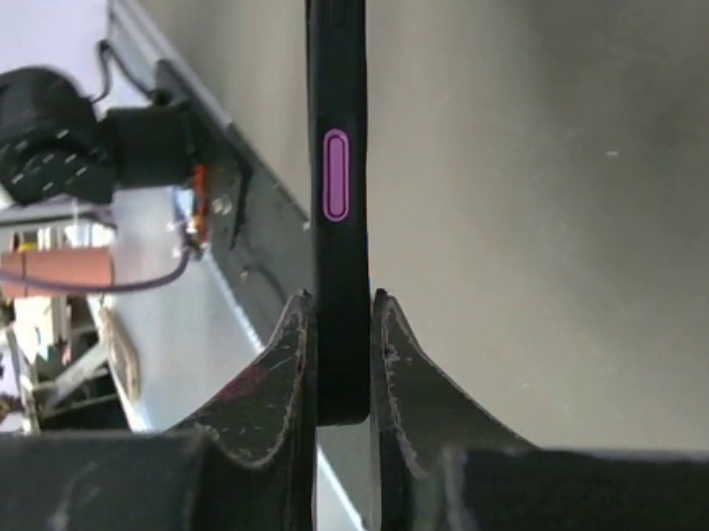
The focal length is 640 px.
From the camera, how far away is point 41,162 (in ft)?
1.340

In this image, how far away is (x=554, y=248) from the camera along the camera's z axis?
215mm

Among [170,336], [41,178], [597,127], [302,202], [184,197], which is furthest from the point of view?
[170,336]

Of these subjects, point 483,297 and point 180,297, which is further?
point 180,297

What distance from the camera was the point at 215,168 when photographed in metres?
0.460

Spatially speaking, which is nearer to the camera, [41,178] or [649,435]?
[649,435]

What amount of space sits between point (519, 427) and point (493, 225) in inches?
3.06

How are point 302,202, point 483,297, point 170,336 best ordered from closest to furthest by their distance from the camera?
point 483,297, point 302,202, point 170,336

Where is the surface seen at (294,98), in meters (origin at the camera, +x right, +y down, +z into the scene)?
(-0.034, -0.096, 0.362)

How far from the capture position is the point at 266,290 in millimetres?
422

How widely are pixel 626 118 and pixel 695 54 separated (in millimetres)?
26

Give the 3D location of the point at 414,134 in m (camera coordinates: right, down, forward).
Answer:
(0.026, -0.056, 0.271)

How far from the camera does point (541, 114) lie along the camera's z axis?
210 millimetres

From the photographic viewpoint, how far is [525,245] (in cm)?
22.7

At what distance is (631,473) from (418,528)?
0.015 m

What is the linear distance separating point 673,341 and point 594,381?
3.5 cm

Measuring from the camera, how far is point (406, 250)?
0.290 meters

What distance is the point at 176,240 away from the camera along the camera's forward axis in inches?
23.14

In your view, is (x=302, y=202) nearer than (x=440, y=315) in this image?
No

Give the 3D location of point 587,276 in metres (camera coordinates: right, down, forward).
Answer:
(0.076, 0.003, 0.206)

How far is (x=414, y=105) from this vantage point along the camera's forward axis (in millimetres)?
268

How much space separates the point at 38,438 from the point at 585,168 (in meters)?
0.191

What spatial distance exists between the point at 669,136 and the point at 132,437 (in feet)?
0.577
